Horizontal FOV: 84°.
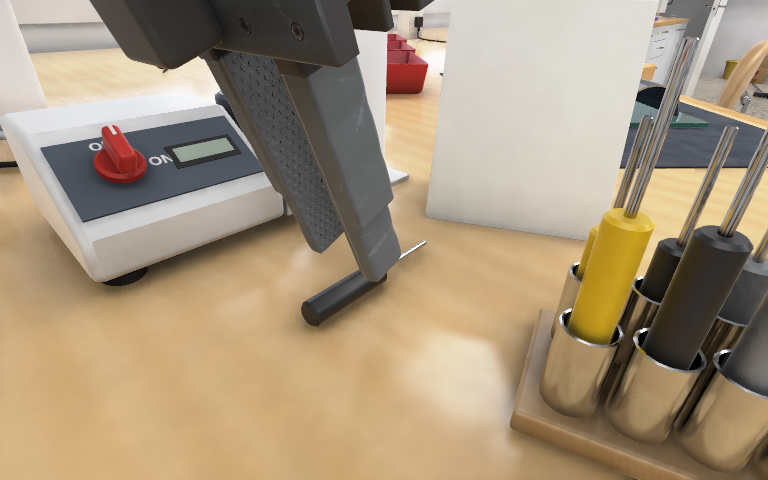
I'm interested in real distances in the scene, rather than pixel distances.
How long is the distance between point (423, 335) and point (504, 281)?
0.079m

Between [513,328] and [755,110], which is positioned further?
[755,110]

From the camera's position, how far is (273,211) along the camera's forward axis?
0.323 m

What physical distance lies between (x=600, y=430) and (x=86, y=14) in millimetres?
1615

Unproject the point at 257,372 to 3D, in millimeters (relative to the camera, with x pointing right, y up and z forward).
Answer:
(-63, -66, 211)

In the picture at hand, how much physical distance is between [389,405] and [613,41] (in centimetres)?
28.7

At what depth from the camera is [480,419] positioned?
0.190 meters

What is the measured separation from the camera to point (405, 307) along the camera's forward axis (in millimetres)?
257

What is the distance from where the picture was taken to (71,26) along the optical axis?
123.4 centimetres

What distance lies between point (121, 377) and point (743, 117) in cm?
92.0

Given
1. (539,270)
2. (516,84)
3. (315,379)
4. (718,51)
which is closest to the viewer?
(315,379)

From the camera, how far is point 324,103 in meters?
0.150

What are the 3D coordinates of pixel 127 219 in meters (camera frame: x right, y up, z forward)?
(-0.154, 0.012, 0.255)

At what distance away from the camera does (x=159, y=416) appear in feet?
0.616

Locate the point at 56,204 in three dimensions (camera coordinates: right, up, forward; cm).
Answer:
(-19.1, 2.1, 24.7)

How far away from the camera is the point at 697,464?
0.530 feet

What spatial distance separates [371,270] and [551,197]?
18.4 centimetres

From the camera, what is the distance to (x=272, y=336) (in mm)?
233

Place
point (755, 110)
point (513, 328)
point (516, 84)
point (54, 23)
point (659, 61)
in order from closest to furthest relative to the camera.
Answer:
point (513, 328) → point (516, 84) → point (54, 23) → point (659, 61) → point (755, 110)

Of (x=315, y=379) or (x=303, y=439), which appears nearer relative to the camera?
(x=303, y=439)

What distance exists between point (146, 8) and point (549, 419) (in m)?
0.202

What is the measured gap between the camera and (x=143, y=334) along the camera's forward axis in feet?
0.761
